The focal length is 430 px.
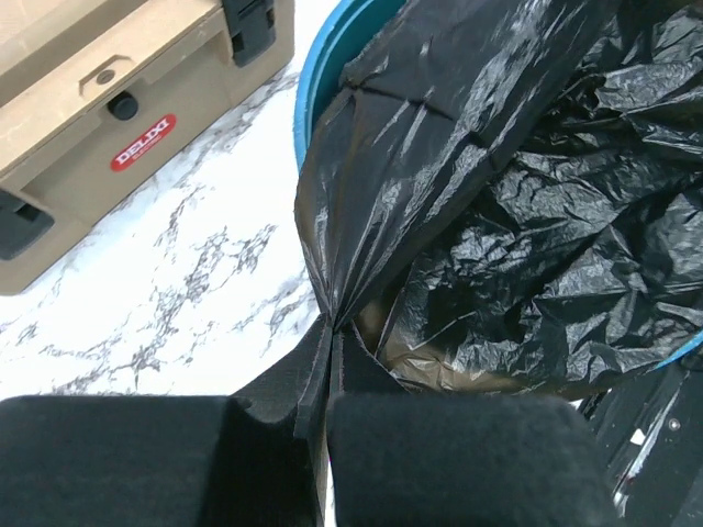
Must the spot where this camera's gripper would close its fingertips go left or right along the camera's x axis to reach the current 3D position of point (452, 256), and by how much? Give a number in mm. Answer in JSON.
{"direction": "right", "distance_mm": 50}

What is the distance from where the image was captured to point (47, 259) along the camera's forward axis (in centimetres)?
42.5

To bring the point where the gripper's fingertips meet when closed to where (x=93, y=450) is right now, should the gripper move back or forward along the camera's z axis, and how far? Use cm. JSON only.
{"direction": "back", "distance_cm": 11.9}

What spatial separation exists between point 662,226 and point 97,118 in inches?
14.30

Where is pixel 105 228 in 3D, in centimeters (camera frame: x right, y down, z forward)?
(-26.8, -4.3, 45.8)

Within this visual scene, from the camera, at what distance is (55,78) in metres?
0.290

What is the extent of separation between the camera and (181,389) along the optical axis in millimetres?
430

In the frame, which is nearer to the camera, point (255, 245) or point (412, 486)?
point (412, 486)

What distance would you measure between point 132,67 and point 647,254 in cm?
34.3

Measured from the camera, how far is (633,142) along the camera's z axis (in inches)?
8.01

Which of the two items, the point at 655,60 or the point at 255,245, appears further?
the point at 255,245

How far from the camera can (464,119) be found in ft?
0.453

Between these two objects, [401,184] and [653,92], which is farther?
[653,92]

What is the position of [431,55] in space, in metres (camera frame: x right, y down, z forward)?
(0.026, -0.074, 0.148)

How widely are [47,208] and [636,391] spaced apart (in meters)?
0.599

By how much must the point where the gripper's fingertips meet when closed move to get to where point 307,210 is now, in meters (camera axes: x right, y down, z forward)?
(-0.010, -0.040, 0.004)

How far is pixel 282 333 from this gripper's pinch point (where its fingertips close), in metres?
0.313

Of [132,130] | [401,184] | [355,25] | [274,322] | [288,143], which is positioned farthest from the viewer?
[288,143]

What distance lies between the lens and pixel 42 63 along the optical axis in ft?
0.924

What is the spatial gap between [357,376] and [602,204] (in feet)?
0.552

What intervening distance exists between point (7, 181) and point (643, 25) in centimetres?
39.0

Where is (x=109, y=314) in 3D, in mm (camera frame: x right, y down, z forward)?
(-253, 47, 439)

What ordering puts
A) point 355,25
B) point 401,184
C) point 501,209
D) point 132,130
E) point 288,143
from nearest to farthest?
point 401,184 < point 501,209 < point 355,25 < point 132,130 < point 288,143

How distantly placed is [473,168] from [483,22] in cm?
5.1

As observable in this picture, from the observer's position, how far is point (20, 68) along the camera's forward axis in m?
0.274

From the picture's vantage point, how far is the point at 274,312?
454mm

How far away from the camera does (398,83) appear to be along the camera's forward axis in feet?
0.494
